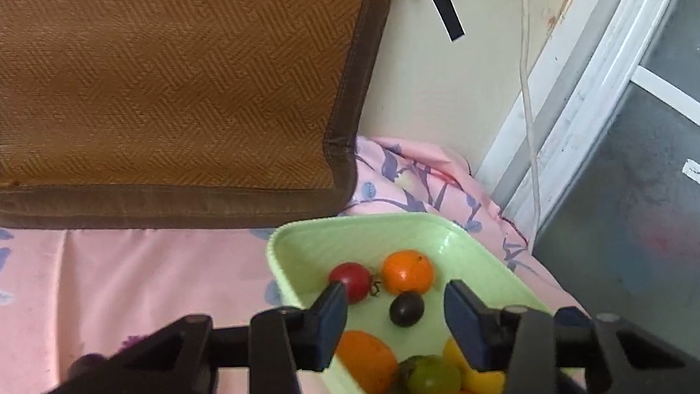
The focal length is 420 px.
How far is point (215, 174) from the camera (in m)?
0.337
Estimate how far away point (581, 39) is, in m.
0.492
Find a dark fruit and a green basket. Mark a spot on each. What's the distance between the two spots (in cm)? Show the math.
Dark fruit: at (408, 307), depth ≈ 27.8 cm
Green basket: at (302, 251), depth ≈ 26.3 cm
Offset across the image ≈ 7.9 cm
Depth offset = 27.8 - 26.3 = 1.5 cm
Straight-line distance = √(offset across the image² + depth offset²) = √(7.9² + 1.5²) = 8.0 cm
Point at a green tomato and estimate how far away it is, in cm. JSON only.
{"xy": [433, 380], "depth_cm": 19.8}
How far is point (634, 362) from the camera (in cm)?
7.9
